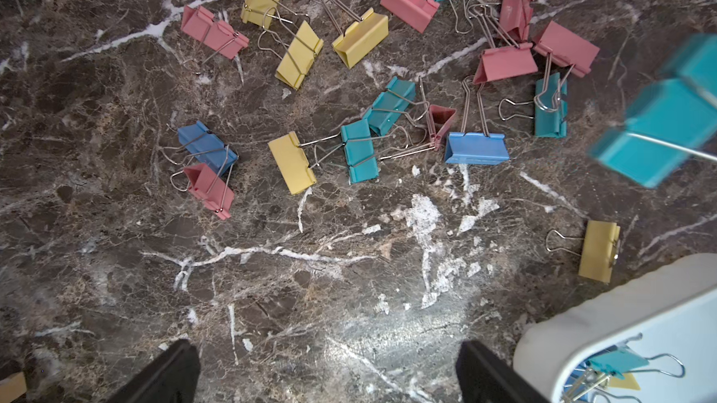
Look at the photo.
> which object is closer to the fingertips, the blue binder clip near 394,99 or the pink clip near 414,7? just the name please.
blue binder clip
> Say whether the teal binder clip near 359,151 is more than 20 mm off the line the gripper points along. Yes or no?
Yes.
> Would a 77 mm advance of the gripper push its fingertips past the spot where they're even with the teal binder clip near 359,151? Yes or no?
No.
